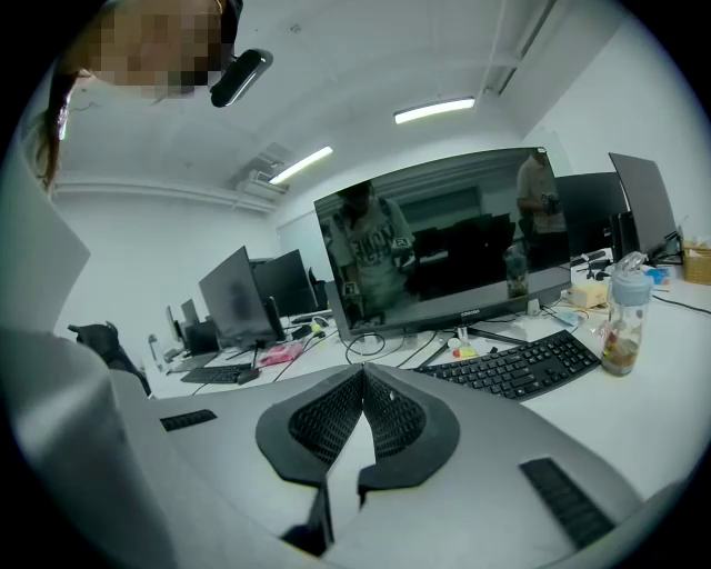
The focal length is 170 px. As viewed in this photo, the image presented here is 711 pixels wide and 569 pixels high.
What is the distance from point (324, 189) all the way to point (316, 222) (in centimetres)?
70.3

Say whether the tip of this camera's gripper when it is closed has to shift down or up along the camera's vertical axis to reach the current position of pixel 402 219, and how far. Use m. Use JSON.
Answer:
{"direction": "up", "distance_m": 0.193}

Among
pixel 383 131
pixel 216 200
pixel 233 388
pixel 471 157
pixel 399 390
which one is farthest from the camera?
pixel 383 131

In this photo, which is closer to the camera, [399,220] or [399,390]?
[399,390]

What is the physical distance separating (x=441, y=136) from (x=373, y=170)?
1.40 m

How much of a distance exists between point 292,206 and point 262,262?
1427mm

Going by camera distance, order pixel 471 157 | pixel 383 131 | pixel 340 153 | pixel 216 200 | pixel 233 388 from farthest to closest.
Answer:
pixel 340 153 → pixel 383 131 → pixel 216 200 → pixel 233 388 → pixel 471 157

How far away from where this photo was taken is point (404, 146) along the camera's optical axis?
2464 millimetres

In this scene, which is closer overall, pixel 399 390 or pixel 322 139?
pixel 399 390

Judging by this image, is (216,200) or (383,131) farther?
(383,131)

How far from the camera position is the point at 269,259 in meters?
3.51

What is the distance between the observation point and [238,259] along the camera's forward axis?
543 mm

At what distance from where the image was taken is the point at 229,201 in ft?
8.02

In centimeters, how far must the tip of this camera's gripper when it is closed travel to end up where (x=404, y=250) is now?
30.3

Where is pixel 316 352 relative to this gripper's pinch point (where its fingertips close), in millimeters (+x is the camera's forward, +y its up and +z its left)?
(506, -219, 171)

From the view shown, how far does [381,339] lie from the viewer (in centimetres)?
56.7

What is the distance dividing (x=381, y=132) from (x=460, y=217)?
3.43m

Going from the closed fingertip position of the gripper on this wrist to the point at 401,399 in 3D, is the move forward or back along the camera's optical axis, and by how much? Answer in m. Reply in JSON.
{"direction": "back", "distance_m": 0.039}

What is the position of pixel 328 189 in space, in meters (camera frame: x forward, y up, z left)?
(3.065, 1.873, 0.671)

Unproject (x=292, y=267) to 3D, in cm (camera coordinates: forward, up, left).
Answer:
(93.3, 9.2, 40.3)

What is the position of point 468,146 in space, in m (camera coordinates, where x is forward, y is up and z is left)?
(2.144, 2.397, -1.858)

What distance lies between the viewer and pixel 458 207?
0.31m

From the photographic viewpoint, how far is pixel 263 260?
338.6 cm

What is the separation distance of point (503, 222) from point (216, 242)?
144.46 inches

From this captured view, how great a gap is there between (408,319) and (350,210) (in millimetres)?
294

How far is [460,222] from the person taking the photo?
0.32 metres

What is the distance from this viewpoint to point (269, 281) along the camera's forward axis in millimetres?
1018
